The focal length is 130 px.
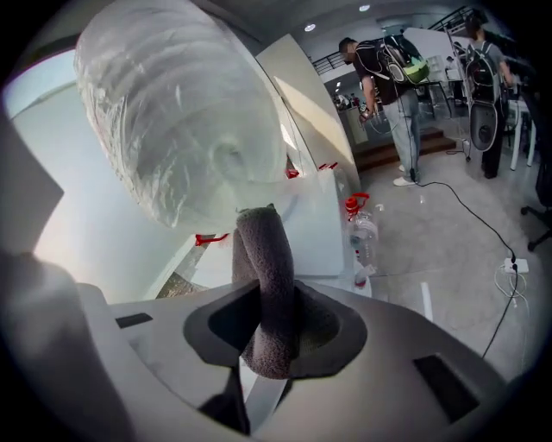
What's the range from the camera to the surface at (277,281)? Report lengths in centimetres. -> 9 centimeters
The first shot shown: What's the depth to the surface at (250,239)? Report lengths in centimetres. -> 9 centimeters
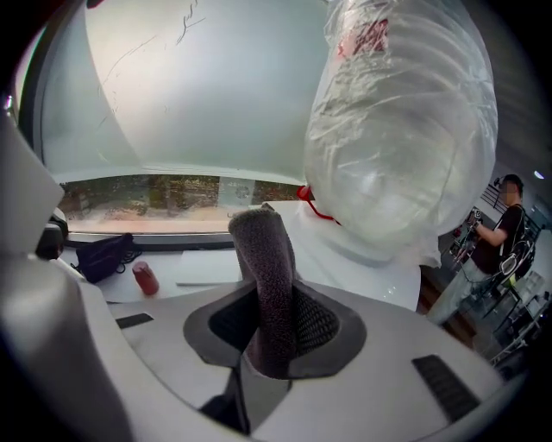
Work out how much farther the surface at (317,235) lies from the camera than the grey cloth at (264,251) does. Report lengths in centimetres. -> 8 centimeters
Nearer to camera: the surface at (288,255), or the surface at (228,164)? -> the surface at (288,255)
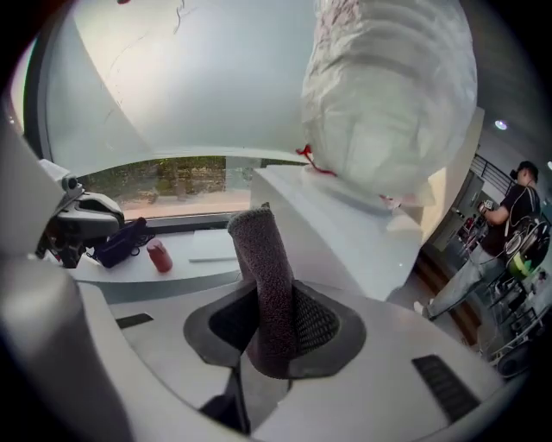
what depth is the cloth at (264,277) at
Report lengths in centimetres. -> 9 centimeters
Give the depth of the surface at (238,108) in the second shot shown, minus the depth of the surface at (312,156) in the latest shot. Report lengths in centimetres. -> 24 centimeters
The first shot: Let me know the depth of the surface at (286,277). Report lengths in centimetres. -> 9 centimeters
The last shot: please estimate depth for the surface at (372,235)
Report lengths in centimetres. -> 13 centimeters
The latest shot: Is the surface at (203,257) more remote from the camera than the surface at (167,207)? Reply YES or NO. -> NO
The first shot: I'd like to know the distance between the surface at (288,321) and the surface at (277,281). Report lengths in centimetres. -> 4 centimeters
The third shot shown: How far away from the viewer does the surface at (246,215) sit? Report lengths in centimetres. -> 10 centimeters
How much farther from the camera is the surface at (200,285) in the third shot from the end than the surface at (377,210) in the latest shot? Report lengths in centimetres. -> 5 centimeters
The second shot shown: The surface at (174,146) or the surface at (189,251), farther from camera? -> the surface at (189,251)
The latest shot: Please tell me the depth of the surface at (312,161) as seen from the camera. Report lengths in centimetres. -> 21 centimeters
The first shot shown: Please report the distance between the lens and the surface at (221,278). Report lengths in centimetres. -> 19 centimeters
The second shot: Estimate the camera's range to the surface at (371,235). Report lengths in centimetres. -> 13 centimeters
